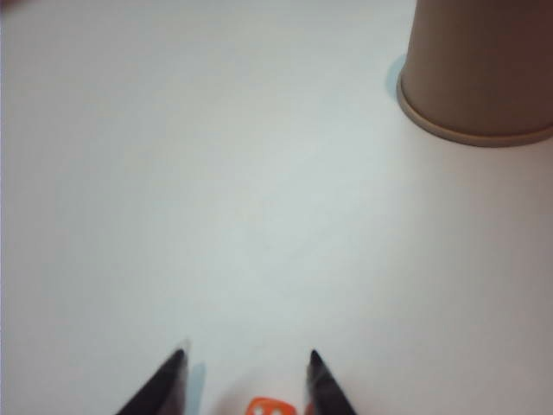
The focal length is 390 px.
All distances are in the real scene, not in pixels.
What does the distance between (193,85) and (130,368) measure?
14.5 cm

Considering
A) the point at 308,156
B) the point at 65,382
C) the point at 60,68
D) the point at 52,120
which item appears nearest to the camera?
the point at 65,382

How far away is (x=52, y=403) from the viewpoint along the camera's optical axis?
119 mm

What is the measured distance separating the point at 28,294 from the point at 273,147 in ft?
0.36

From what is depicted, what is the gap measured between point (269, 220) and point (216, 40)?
0.14 metres

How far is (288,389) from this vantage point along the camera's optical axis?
109 millimetres

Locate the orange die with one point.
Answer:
[268,407]

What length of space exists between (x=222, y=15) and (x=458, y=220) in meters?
0.20

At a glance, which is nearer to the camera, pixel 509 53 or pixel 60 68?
pixel 509 53

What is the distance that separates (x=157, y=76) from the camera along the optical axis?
22.2 cm

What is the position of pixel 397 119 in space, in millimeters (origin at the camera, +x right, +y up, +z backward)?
(48, 37, -166)

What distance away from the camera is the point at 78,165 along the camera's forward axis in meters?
0.19

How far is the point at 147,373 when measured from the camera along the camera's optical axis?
11.9cm

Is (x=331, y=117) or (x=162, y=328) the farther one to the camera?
(x=331, y=117)

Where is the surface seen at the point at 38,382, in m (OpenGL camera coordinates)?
(-0.077, -0.055, -0.123)

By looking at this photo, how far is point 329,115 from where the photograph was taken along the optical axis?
0.576ft

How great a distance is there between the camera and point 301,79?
0.642ft

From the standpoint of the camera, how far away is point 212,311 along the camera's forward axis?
12.7 centimetres
